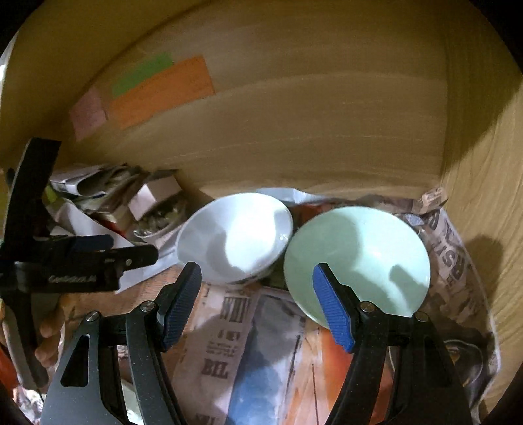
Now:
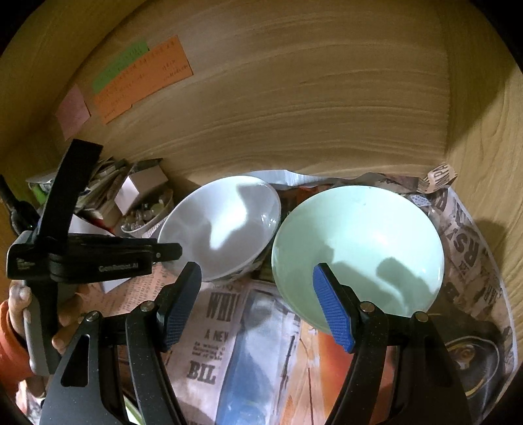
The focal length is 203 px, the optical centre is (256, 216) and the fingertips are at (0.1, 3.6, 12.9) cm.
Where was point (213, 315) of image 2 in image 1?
[226, 316]
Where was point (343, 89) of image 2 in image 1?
[350, 118]
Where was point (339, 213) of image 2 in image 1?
[341, 230]
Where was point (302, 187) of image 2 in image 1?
[308, 205]
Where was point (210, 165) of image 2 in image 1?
[224, 179]
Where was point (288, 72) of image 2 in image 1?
[302, 99]
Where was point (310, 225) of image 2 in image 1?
[316, 239]
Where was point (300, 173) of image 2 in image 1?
[307, 192]
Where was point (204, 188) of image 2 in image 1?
[219, 201]
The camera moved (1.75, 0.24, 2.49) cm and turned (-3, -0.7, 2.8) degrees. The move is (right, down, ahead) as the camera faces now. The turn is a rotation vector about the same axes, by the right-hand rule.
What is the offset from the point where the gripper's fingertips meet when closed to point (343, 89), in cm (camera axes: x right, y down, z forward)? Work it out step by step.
In image 1: (350, 118)
Lens distortion: too large to triangulate
Depth by eye: about 17.4 cm
Right of the camera: about 9.6 cm
Down from the camera: about -13.9 cm
Offset = (right, down, depth) - fingertips = (9.6, -13.9, 17.4) - (0.1, 3.6, 12.9) = (9.5, -17.5, 4.5) cm
Between the fingers? no
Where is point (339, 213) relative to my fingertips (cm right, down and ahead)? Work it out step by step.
In image 1: (341, 230)
Lens distortion: small
With the camera's turn undone = (341, 230) rotated by (3, 0.7, -2.8) degrees = (344, 215)
Parallax in x = 344 - 339 = 5 px, too small to triangulate
Depth by eye: about 19.1 cm
Right of the camera: about 8.3 cm
Down from the camera: about -0.3 cm
Offset = (right, down, depth) - fingertips = (8.3, -0.3, 19.1) - (0.1, 3.6, 12.9) = (8.2, -3.9, 6.2) cm
Between the fingers? no
